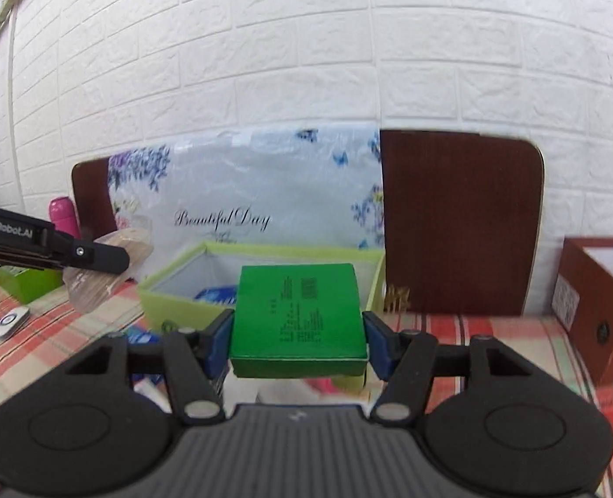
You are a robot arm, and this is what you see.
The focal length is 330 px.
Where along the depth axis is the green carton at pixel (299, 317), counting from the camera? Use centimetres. The depth is 13.0 cm.
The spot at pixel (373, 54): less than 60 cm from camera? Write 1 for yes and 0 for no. 1
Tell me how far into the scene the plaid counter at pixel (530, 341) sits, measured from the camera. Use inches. Looks like 12.3 in.
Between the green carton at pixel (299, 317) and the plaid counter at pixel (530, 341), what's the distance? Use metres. Around 0.340 m.
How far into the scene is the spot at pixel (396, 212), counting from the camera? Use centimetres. The camera is 39.0 cm from the spot at pixel (396, 212).
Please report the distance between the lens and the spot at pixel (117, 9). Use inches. 16.1 in, roughly.
